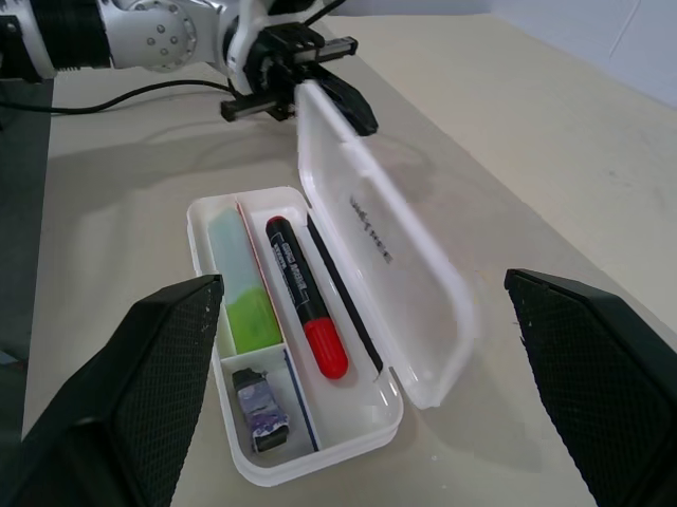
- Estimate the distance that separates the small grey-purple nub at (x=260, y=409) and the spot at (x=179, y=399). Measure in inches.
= 5.3
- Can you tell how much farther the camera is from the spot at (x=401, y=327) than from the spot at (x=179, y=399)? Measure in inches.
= 6.3
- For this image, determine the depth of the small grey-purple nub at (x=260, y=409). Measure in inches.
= 7.8
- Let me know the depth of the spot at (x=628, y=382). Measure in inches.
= 2.4
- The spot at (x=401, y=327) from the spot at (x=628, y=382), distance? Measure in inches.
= 6.9
